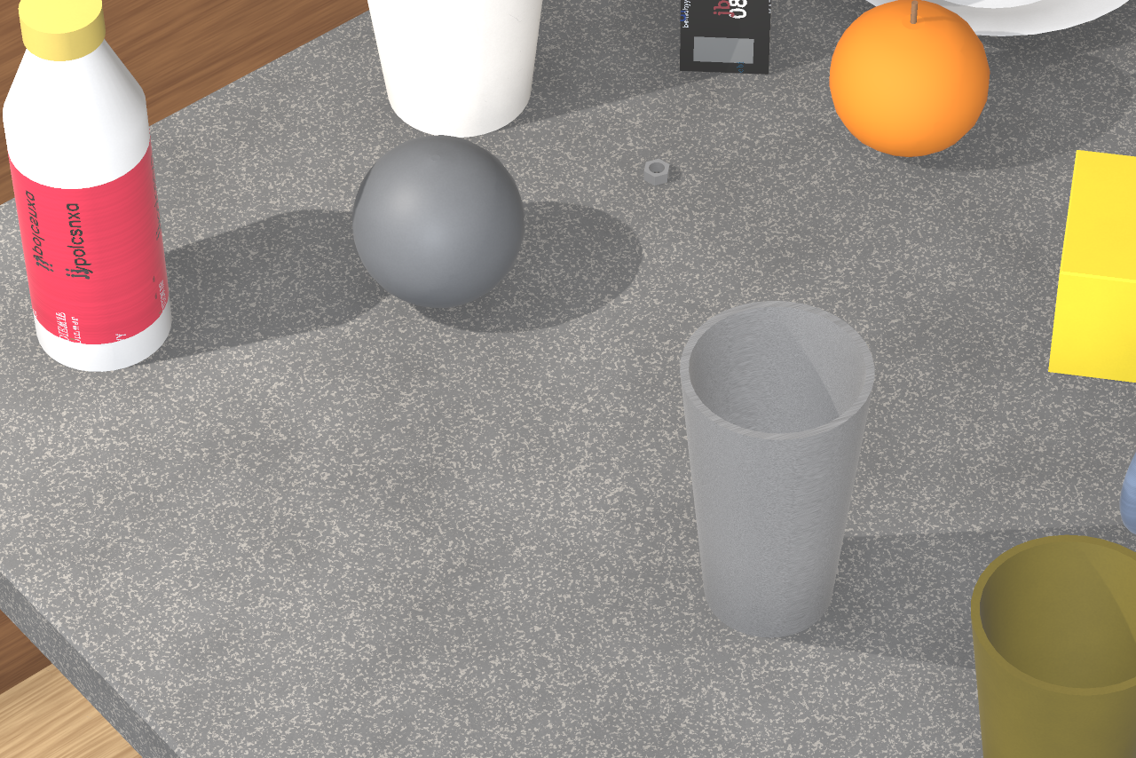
Operator: Width of the ball seen at (438,221) please. I need it in m.
Robot: 0.07
Operator: Does the width of the cup seen at (773,479) exceed 0.095 m? (Y/N)
Robot: N.
Operator: How far does the camera sit from the cup seen at (773,479)? I need it in m.
Robot: 1.30
